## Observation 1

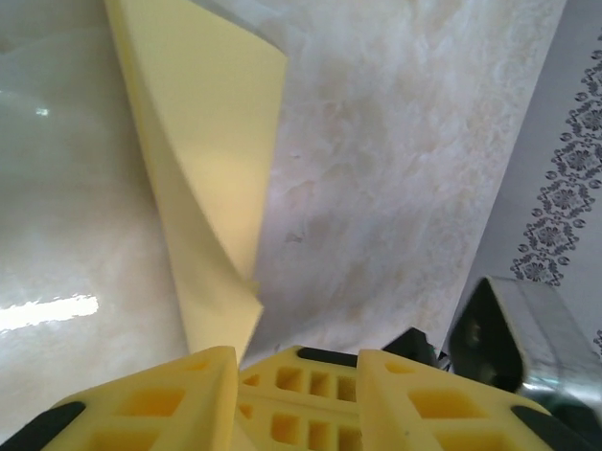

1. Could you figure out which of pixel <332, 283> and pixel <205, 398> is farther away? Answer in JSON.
{"answer": "pixel <332, 283>"}
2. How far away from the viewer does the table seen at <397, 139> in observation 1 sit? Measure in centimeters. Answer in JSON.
{"answer_cm": 25.2}
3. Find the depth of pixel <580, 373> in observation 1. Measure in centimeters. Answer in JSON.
{"answer_cm": 9.0}
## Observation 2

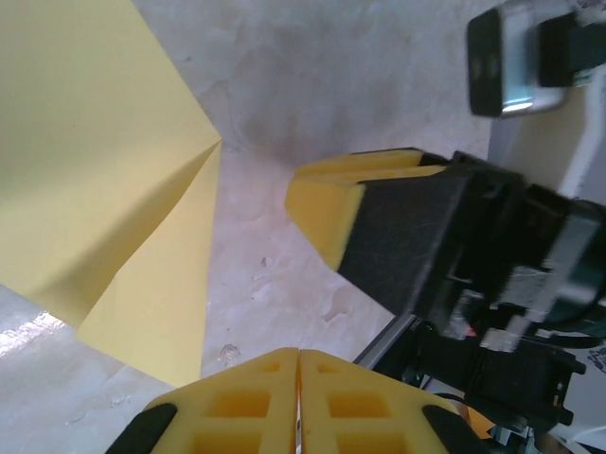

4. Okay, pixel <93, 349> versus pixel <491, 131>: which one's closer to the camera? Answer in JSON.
{"answer": "pixel <93, 349>"}
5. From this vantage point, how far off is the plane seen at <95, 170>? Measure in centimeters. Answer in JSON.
{"answer_cm": 13.8}
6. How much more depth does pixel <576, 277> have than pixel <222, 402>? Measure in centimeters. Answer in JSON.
{"answer_cm": 6.1}
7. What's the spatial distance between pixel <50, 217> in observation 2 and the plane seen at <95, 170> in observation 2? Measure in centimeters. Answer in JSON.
{"answer_cm": 2.3}
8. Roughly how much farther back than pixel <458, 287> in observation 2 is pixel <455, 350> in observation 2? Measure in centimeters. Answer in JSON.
{"answer_cm": 24.6}
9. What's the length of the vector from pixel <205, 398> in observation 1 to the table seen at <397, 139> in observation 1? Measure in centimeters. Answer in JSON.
{"answer_cm": 22.2}
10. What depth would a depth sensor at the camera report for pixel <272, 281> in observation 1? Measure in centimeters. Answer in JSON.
{"answer_cm": 19.8}
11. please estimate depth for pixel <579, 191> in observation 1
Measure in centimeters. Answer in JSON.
{"answer_cm": 55.8}
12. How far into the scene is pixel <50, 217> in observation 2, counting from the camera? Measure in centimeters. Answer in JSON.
{"answer_cm": 13.1}
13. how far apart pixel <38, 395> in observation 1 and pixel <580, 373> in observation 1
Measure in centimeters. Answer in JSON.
{"answer_cm": 15.7}
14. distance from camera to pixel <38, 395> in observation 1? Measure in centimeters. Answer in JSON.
{"answer_cm": 12.1}
